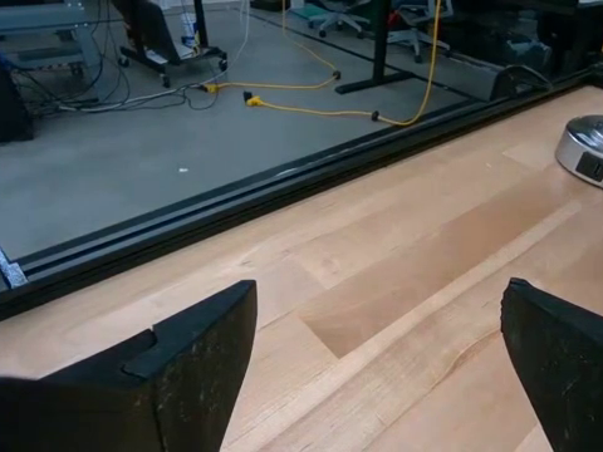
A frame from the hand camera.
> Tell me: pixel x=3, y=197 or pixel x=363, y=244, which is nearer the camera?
pixel x=363, y=244
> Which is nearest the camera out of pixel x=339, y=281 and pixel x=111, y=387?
pixel x=111, y=387
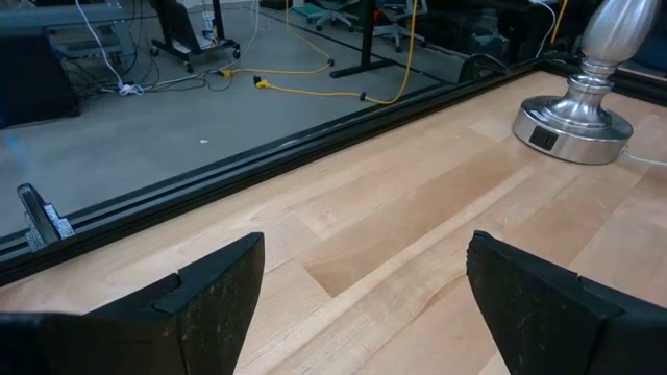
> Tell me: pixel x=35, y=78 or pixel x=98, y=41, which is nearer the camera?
pixel x=35, y=78
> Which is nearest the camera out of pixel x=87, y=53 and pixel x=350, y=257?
pixel x=350, y=257
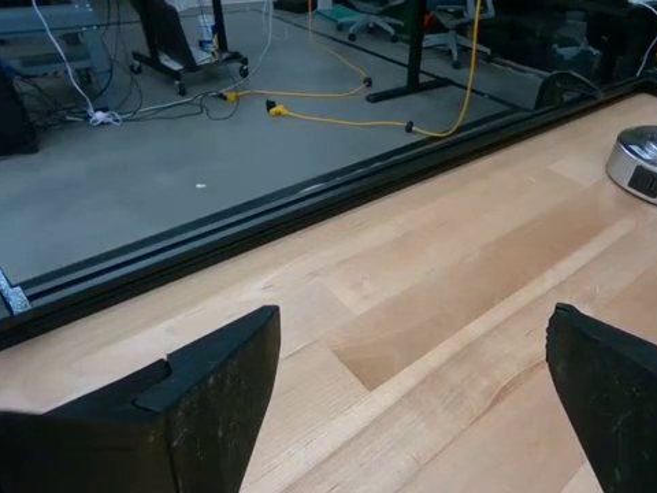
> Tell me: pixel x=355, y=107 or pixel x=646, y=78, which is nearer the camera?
pixel x=646, y=78
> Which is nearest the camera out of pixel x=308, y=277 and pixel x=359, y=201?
pixel x=308, y=277
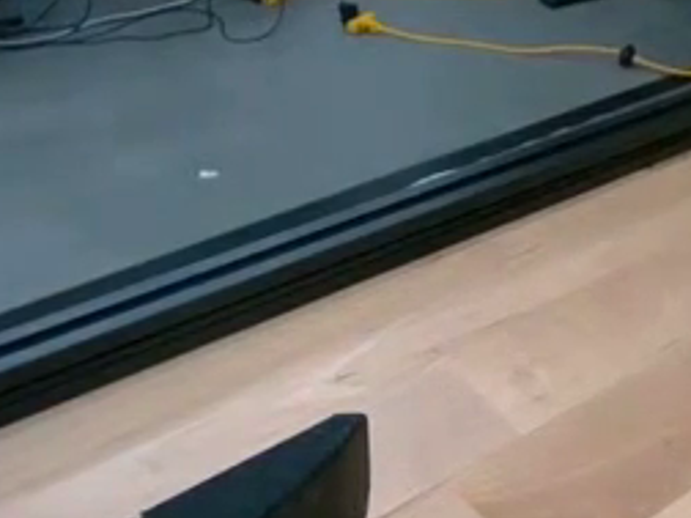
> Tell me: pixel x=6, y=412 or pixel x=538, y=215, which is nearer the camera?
pixel x=6, y=412
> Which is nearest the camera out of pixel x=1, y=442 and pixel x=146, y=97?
pixel x=1, y=442
